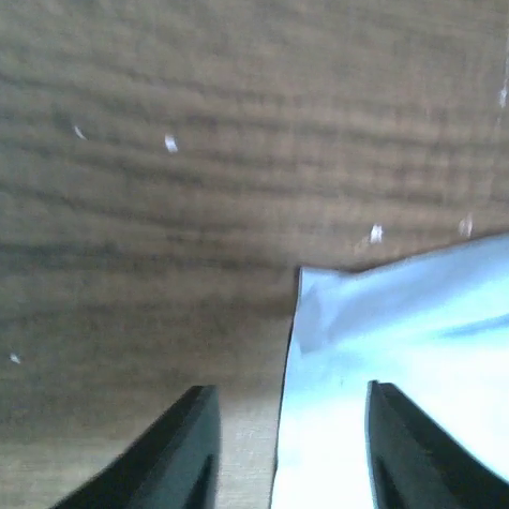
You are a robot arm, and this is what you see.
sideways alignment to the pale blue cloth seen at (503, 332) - right: 0.075m
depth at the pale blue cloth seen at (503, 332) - 0.149m
